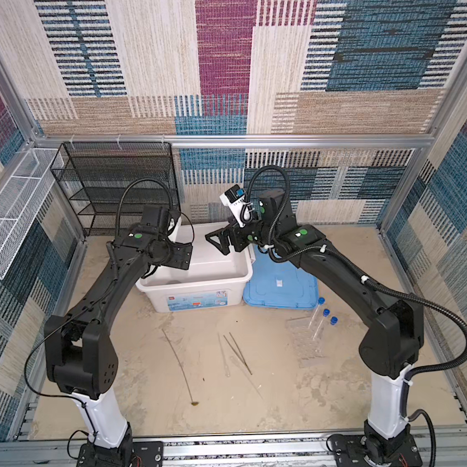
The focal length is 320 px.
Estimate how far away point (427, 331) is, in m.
1.009
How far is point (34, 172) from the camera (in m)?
0.920
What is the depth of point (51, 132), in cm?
95.4
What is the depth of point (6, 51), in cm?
78.9
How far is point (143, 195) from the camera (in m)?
1.152
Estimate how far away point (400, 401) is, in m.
0.586
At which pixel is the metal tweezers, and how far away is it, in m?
(242, 359), 0.901 m
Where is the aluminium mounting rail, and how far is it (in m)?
(292, 458), 0.755 m
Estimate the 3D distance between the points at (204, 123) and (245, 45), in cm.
23.5
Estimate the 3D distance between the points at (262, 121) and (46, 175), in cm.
63.5
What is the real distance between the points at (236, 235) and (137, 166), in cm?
51.1
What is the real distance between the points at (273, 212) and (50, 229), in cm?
78.1
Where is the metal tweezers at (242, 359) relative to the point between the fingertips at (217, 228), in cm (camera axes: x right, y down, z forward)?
7.0, 36.6, 6.8
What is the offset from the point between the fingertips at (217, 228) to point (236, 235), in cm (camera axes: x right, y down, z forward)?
4.5, 2.5, -9.7
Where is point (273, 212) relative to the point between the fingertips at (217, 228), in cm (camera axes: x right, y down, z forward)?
11.9, -1.7, -16.8
